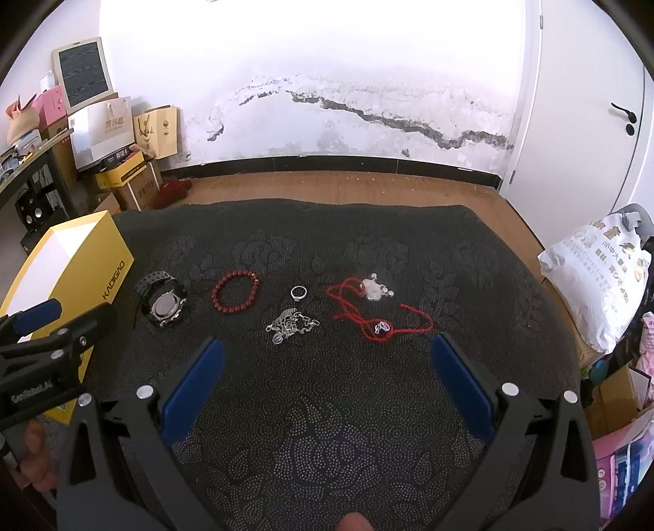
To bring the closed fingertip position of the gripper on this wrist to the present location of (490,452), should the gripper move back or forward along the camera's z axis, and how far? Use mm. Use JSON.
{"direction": "back", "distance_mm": 89}

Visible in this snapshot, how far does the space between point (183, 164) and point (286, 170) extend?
30.58 inches

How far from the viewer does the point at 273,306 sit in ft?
0.947

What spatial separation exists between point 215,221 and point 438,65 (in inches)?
58.99

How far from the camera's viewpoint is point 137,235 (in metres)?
0.392

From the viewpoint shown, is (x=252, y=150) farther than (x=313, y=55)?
Yes

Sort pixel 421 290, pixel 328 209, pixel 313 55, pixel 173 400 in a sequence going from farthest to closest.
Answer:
pixel 313 55 → pixel 328 209 → pixel 421 290 → pixel 173 400

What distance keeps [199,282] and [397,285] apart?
0.267 m

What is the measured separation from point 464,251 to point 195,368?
39.3 centimetres

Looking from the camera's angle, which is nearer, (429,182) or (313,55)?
(313,55)

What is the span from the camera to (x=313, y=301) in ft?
0.968

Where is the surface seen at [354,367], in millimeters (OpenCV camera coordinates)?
(27, 101, 237)

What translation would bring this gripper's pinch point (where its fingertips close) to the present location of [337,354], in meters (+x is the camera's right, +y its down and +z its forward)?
(0.008, 0.053, 0.119)

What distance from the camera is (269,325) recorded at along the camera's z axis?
0.270 meters

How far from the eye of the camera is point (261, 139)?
4.569 ft

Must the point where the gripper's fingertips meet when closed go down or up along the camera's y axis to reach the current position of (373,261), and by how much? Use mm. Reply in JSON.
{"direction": "up", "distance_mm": 46}

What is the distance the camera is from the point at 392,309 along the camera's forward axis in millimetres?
286

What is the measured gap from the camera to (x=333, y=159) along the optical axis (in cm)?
148.9

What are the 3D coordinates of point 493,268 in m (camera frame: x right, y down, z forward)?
(0.260, 0.001, 0.333)

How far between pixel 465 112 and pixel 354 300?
1586 millimetres

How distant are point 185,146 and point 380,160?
4.364 feet

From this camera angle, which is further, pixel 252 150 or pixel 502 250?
pixel 252 150

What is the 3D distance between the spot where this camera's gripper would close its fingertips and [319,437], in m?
0.130

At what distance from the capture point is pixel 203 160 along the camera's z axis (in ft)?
4.812

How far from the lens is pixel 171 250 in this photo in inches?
14.14

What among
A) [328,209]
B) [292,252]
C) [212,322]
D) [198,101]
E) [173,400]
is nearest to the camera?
[173,400]

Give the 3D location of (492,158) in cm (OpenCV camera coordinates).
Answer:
(115.8, -77.2, 136.3)
